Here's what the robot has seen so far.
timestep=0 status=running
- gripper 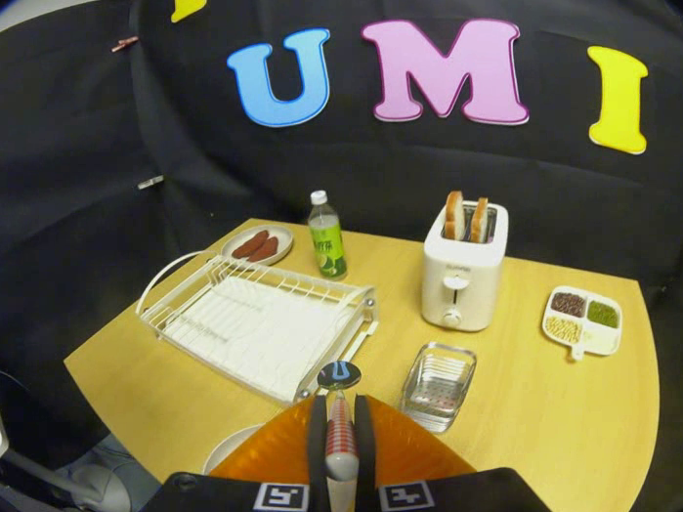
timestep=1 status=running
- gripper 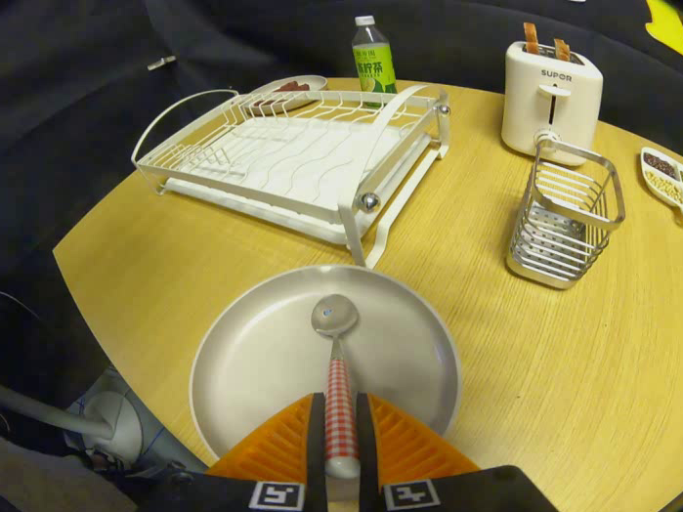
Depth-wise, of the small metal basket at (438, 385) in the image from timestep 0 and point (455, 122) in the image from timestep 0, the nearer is the small metal basket at (438, 385) in the image from timestep 0.
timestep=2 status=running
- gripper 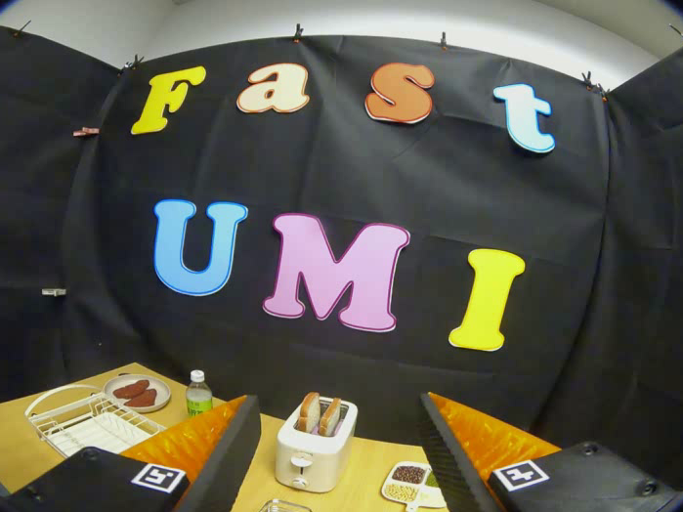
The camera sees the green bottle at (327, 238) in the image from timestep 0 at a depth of 608 mm.
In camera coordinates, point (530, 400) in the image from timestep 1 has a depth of 176 mm.
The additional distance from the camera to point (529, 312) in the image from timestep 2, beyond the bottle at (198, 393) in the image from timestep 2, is 165 mm.
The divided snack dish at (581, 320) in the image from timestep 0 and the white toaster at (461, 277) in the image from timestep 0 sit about 256 mm from each other.
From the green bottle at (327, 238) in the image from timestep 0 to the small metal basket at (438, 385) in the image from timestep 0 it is 361 mm.
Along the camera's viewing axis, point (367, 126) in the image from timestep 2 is 794 mm out.
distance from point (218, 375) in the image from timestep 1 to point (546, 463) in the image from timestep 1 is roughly 265 mm
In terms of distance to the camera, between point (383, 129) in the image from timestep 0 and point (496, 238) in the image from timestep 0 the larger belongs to point (383, 129) in the image from timestep 0.
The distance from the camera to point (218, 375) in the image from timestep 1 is 232 mm.
